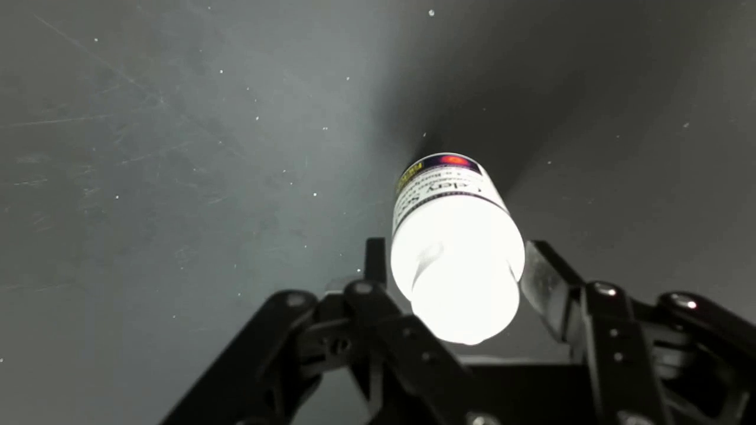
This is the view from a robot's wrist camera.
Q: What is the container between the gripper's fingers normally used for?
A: It is normally used for storing a product such as a seasoning.
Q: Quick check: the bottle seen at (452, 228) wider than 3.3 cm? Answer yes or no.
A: Yes
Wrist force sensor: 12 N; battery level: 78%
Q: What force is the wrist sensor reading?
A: 12 N
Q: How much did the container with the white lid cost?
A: Can't tell from the photo.
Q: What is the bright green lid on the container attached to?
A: The lid is white, not green.
